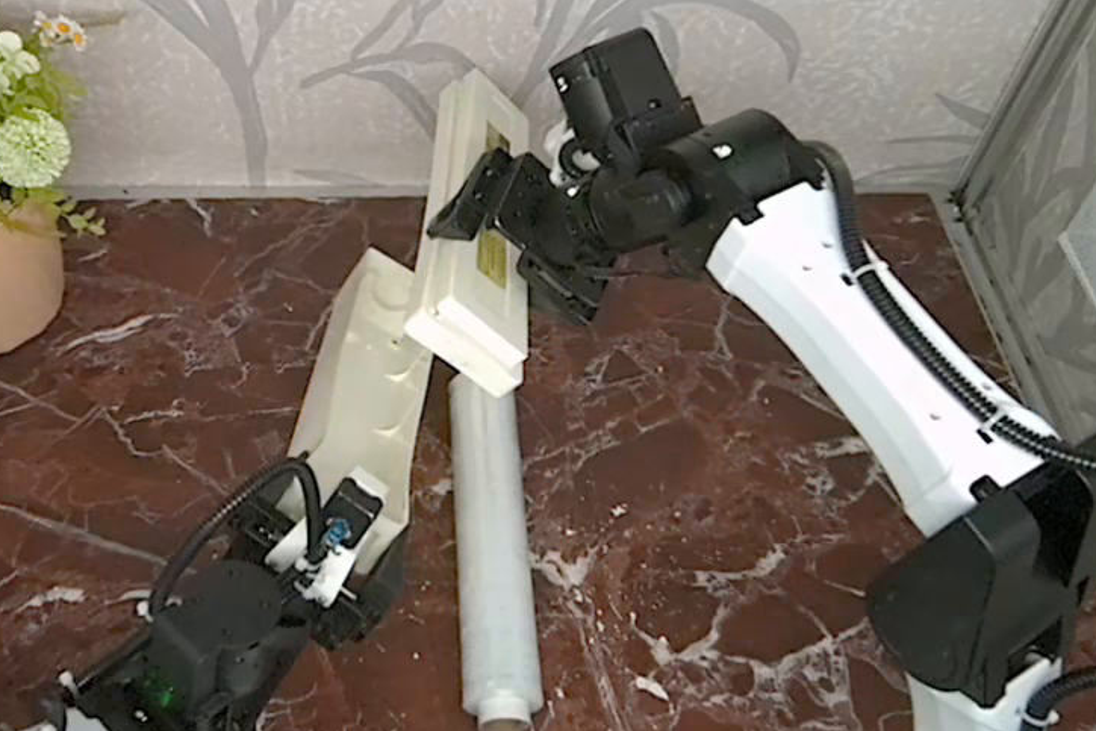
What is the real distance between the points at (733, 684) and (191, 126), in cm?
76.7
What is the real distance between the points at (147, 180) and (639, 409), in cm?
60.1
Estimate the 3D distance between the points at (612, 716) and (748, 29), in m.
0.67
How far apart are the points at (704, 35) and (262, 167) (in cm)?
49.4
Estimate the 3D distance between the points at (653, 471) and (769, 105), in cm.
43.8
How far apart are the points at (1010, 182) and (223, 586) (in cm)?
99.6
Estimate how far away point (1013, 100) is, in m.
1.16
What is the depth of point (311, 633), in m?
0.73
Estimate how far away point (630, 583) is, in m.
0.94
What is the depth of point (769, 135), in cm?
60.6
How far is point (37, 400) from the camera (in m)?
1.07
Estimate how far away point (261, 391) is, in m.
1.07
